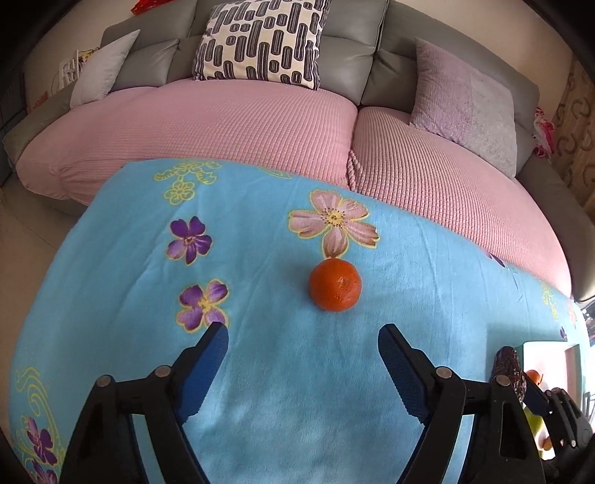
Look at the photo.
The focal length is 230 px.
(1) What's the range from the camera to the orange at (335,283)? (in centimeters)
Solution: 14.8 centimeters
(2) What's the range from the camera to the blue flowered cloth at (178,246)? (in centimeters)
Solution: 16.8 centimeters
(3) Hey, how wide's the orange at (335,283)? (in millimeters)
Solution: 36 millimeters
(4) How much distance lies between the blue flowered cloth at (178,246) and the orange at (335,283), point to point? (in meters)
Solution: 0.127 meters
